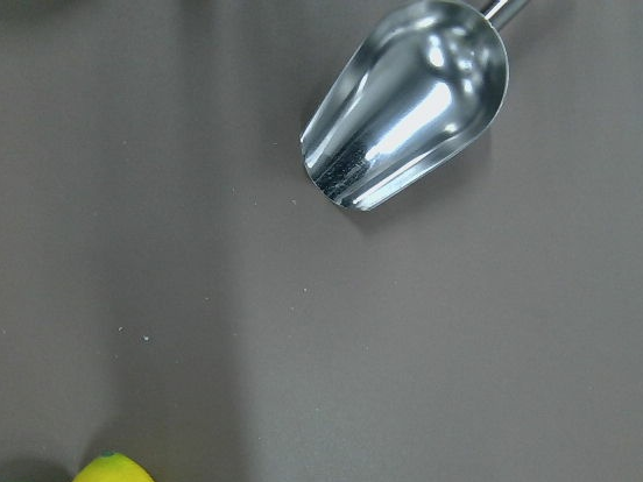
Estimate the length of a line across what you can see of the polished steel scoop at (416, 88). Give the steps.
Actual size ≈ 9.5 cm
Endpoints: (366, 38), (471, 142)
Size in the image = √((471 - 366)² + (142 - 38)²) = 148 px
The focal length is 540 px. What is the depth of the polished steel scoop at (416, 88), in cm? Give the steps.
Distance = focal length · actual size / size in the image = 540 · 9.5 / 148 = 34.7 cm
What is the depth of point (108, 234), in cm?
37.9
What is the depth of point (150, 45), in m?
0.376
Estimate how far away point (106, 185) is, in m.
0.378
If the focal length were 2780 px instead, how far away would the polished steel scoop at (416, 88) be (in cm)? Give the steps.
Distance = focal length · actual size / size in the image = 2780 · 9.5 / 148 = 178.4 cm
